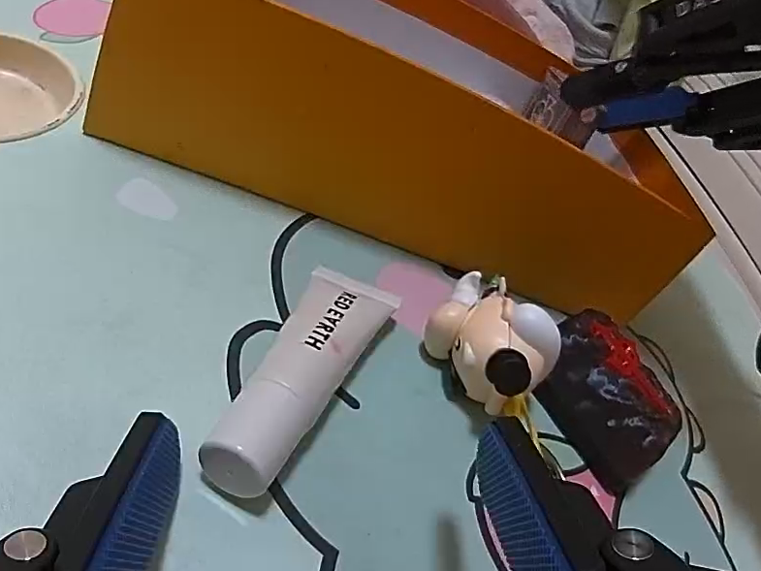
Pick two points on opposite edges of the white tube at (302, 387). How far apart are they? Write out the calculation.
True size ≈ 1.8 cm
Edge pixels: (262, 359), (326, 405)
Size in the image = √((326 - 262)² + (405 - 359)²) = 79 px
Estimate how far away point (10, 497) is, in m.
0.10
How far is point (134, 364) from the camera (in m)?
0.14
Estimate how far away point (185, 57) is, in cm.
16.6
